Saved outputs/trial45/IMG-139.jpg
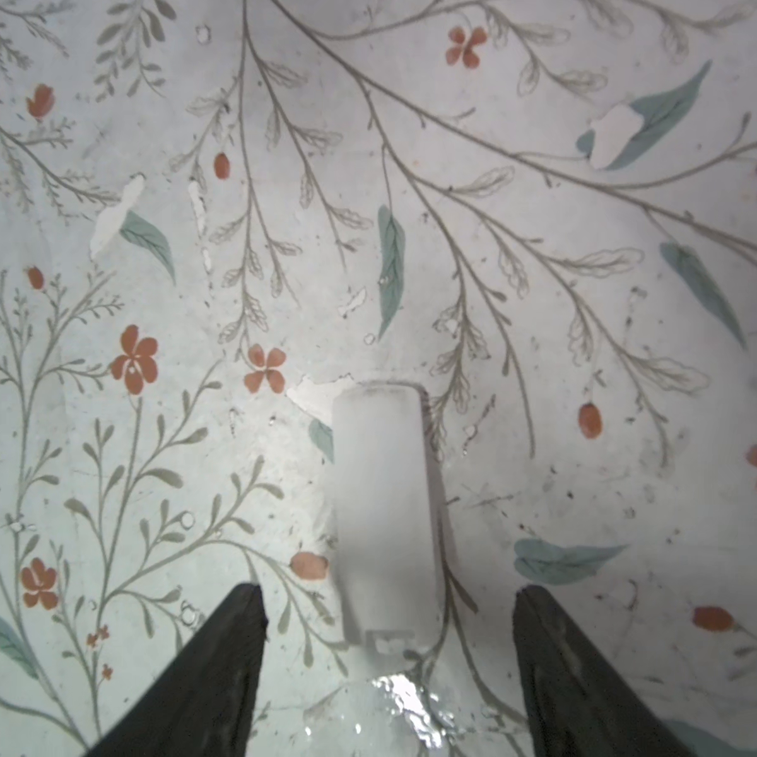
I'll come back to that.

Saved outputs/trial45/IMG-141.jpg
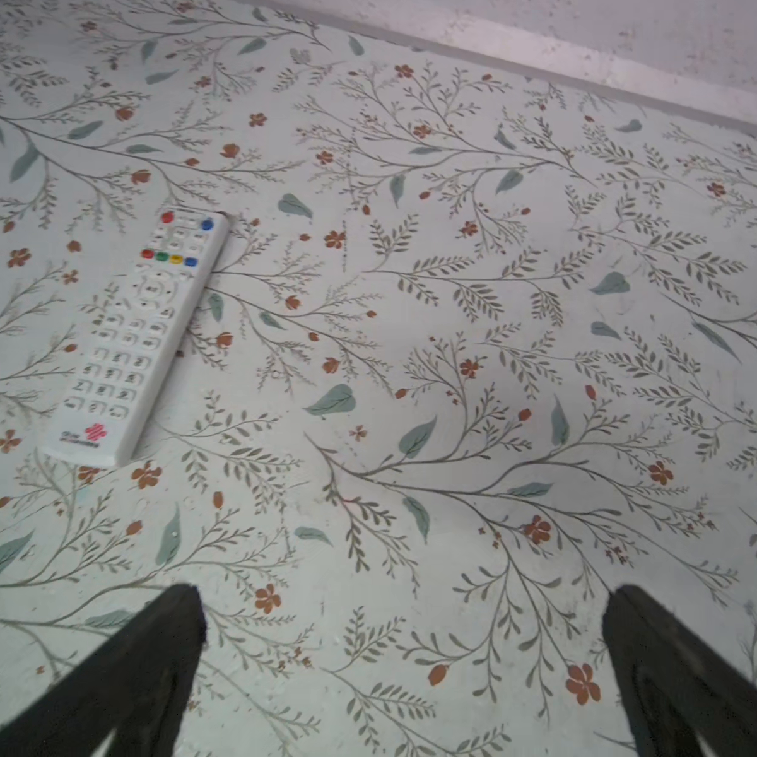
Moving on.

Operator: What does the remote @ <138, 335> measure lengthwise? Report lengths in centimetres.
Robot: 18.2 cm, roughly.
